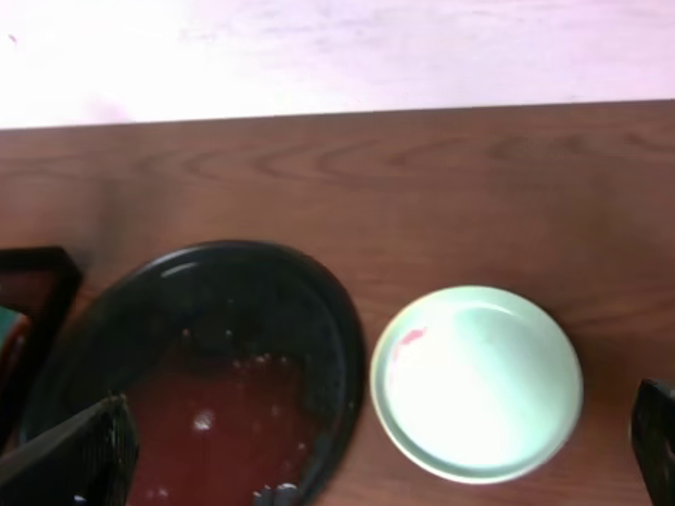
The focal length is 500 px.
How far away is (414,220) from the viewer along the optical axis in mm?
607

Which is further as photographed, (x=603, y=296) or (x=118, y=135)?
(x=118, y=135)

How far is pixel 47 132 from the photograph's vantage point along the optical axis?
903 mm

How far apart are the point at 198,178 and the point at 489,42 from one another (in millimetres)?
440

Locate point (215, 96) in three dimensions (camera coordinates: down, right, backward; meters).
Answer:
(-0.236, -0.181, -0.764)

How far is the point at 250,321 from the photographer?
22.56 inches

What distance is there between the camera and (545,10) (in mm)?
563

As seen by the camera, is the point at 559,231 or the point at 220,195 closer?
the point at 559,231

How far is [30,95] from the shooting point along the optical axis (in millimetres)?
839

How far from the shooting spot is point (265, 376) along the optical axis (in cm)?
52.9

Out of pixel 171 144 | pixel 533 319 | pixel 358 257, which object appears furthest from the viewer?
pixel 171 144

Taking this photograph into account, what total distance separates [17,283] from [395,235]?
1.668 ft

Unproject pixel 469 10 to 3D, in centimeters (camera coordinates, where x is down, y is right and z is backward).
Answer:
(-28.9, 15.8, -58.1)

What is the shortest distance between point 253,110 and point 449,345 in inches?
18.92

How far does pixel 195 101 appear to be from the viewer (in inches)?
30.75

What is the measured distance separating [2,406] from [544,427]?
21.57 inches

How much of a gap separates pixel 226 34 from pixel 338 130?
19.6 centimetres

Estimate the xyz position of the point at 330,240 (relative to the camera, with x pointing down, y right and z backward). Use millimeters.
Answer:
(-15, -7, -619)

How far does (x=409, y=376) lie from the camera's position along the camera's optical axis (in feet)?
1.604

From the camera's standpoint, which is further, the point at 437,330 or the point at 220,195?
the point at 220,195

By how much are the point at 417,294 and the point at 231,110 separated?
17.08 inches

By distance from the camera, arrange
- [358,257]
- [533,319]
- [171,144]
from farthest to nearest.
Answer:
[171,144]
[358,257]
[533,319]

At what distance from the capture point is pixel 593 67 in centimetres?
61.0
